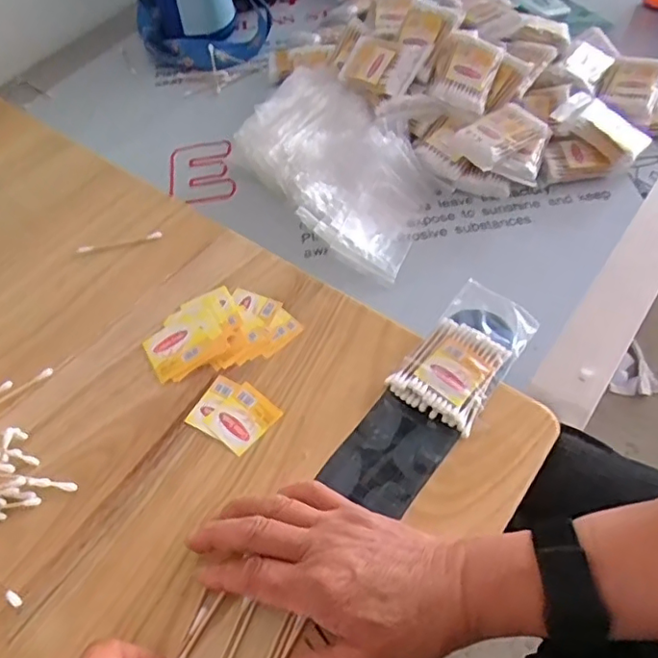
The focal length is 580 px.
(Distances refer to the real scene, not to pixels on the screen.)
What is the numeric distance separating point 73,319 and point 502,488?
34.4 cm

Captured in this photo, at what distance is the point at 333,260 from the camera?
0.532m

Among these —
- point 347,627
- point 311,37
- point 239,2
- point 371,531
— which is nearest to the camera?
point 347,627

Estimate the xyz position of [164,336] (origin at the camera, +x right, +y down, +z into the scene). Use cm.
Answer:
(-12.7, 0.6, 44.4)

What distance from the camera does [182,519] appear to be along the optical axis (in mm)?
362

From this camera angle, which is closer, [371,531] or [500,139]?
[371,531]

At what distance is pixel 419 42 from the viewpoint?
60.5 cm

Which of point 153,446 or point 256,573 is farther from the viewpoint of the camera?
point 153,446

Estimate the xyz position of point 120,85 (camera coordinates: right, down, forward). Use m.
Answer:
(-0.263, -0.308, 0.725)

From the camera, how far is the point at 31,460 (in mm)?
389

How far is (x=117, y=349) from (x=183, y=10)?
0.505m

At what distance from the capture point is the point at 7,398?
0.414m

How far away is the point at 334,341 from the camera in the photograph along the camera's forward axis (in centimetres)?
43.8

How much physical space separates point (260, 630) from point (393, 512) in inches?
4.12

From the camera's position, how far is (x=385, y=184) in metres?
0.563

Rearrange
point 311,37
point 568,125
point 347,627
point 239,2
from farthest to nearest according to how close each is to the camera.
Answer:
1. point 239,2
2. point 311,37
3. point 568,125
4. point 347,627

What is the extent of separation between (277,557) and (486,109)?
49.8cm

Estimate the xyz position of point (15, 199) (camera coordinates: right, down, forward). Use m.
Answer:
(-0.297, -0.123, 0.546)

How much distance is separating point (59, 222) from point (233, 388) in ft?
0.831

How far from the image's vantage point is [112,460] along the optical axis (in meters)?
0.390

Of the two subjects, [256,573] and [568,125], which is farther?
[568,125]

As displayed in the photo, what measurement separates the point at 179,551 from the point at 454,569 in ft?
0.543

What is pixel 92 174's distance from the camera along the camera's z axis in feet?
1.833
